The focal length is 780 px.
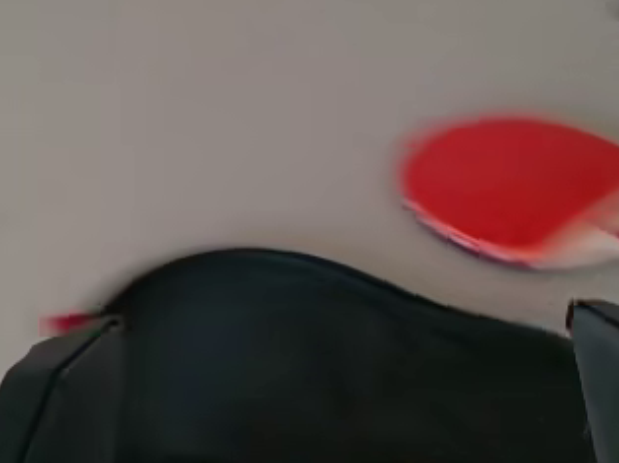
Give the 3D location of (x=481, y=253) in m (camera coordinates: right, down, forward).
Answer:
(0.103, 0.013, 0.469)

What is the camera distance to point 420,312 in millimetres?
424

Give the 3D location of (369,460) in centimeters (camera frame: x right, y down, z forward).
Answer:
(2.8, 10.5, 34.9)

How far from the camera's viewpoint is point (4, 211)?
0.512m

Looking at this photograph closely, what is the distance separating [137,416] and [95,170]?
22.9 centimetres

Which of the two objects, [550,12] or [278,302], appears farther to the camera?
[550,12]

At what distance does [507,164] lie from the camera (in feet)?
1.715

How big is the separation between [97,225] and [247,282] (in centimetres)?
11.6

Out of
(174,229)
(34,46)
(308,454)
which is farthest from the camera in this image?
(34,46)

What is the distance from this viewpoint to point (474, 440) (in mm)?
356

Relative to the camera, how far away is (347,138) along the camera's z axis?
1.894 feet

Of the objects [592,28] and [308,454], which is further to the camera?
[592,28]

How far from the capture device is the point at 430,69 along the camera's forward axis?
0.659 m

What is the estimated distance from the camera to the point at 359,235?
0.486 metres

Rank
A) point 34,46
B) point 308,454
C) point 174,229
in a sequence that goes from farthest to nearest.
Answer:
point 34,46
point 174,229
point 308,454

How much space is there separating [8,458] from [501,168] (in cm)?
47.1

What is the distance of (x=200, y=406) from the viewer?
1.244ft

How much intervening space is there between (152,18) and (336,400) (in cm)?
49.6

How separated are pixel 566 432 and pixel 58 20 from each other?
0.607m

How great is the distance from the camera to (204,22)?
2.436 feet

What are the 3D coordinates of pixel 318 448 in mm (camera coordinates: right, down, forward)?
(4, 101, 356)

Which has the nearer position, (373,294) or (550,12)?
(373,294)

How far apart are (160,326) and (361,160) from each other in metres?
0.202
